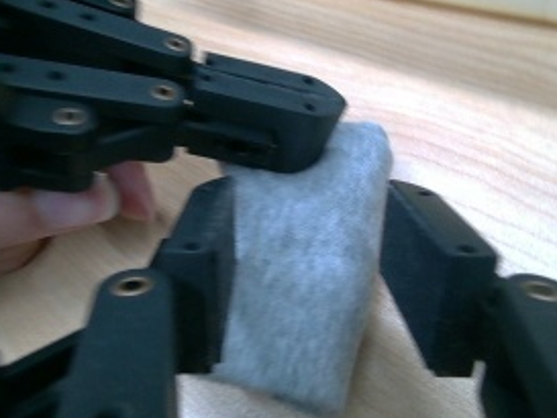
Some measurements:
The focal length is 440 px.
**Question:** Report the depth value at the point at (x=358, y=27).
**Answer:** 199mm

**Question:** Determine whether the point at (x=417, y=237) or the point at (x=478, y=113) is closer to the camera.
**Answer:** The point at (x=417, y=237)

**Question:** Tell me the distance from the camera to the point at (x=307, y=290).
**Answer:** 95mm

